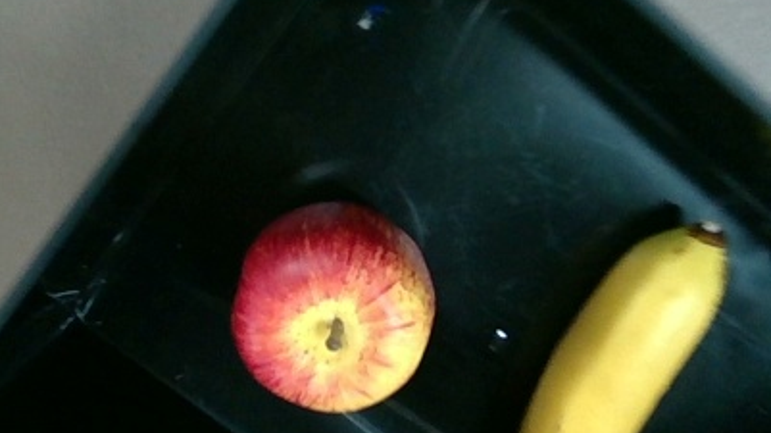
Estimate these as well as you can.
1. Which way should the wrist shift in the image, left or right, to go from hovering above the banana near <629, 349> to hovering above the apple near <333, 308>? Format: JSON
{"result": "left"}
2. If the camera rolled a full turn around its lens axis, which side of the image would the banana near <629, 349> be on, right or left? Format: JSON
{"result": "right"}
